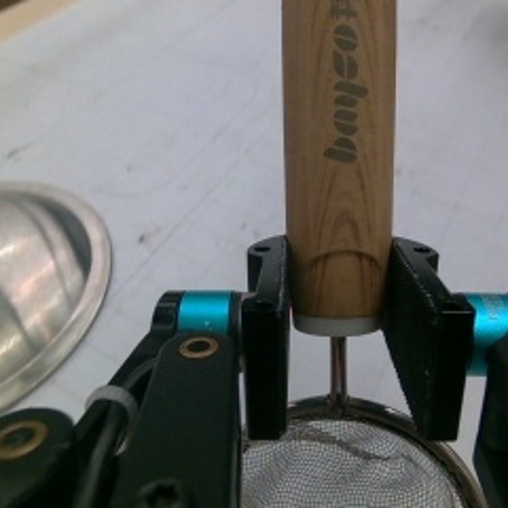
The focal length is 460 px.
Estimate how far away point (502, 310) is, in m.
0.080
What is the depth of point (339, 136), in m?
0.094
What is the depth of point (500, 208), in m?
0.252
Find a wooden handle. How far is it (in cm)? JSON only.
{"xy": [339, 32], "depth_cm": 9.0}
